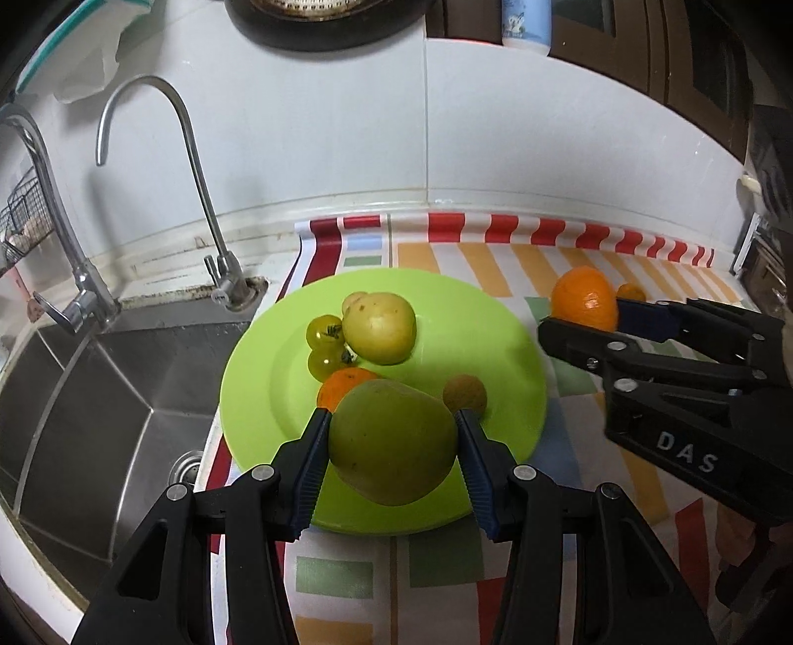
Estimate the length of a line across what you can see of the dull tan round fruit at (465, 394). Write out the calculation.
Actual span ≈ 2.7 cm
Opposite edges: (442, 391), (487, 397)
Apparent span = √((487 - 442)² + (397 - 391)²) = 45 px
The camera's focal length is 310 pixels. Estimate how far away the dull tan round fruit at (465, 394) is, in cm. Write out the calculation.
Distance = focal length × actual span / apparent span = 310 × 2.7 / 45 = 18.6 cm
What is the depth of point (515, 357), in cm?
20.0
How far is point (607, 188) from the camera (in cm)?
30.3
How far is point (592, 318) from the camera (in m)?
0.117
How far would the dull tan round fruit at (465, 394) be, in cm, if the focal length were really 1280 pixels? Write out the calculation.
Distance = focal length × actual span / apparent span = 1280 × 2.7 / 45 = 76.8 cm
